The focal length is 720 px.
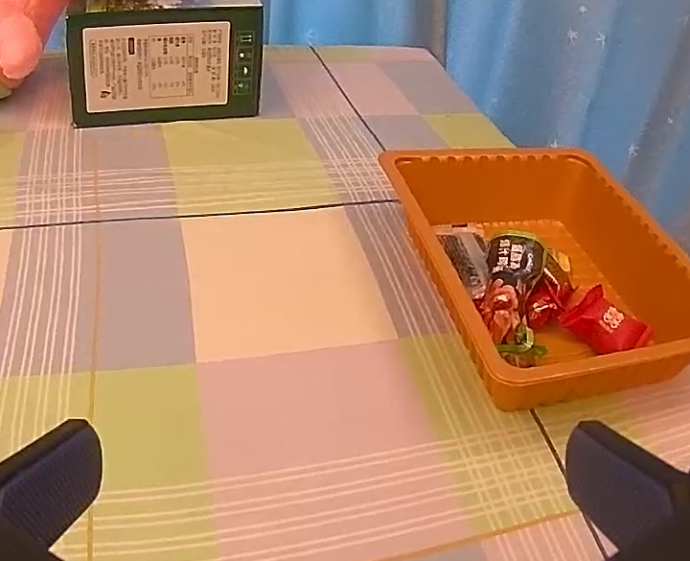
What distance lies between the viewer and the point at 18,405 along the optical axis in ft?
1.382

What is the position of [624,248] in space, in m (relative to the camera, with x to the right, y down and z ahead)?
(0.238, -0.026, 0.578)

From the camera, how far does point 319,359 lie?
0.492m

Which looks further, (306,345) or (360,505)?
(306,345)

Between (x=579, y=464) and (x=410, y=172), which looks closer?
(x=579, y=464)

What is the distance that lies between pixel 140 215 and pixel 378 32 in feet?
1.940

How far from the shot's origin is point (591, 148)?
1142 millimetres

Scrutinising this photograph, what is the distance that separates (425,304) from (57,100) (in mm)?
483

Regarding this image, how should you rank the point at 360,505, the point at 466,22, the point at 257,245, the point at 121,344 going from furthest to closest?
the point at 466,22 → the point at 257,245 → the point at 121,344 → the point at 360,505

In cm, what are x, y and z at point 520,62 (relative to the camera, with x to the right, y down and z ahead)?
(27.8, -34.1, 106.9)

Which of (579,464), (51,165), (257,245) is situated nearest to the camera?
(579,464)

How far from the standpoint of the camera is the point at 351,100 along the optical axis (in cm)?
81.5

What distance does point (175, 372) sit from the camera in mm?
464

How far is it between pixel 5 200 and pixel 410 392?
0.392 meters

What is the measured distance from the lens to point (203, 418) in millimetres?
438

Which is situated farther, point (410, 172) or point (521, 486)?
point (410, 172)

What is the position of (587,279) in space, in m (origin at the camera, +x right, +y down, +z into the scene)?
(0.209, 0.000, 0.592)

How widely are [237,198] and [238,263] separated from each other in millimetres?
91

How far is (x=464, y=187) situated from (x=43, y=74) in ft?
1.743

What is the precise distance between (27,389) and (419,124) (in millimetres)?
521

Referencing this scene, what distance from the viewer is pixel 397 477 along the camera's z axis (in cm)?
41.9

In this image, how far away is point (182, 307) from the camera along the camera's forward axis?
1.685ft

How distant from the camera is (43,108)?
0.722m
